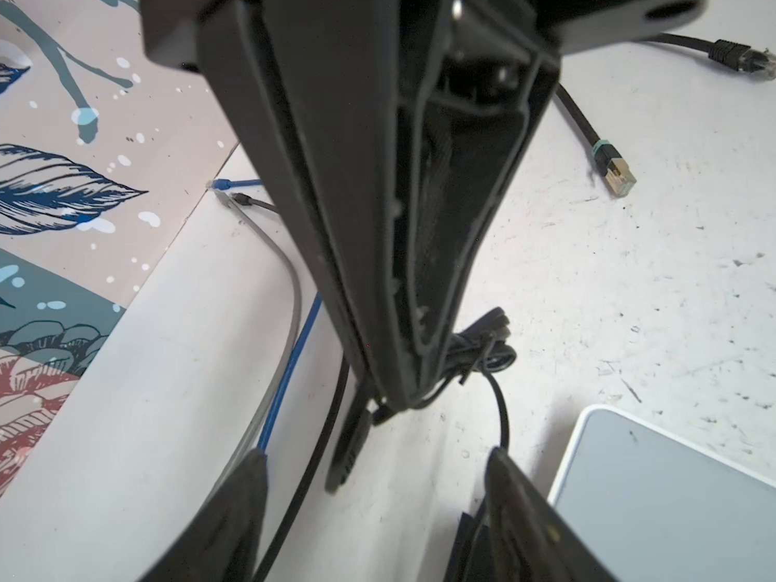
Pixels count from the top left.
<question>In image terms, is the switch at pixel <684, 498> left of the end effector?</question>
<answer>No</answer>
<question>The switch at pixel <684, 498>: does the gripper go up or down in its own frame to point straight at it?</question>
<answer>Down</answer>
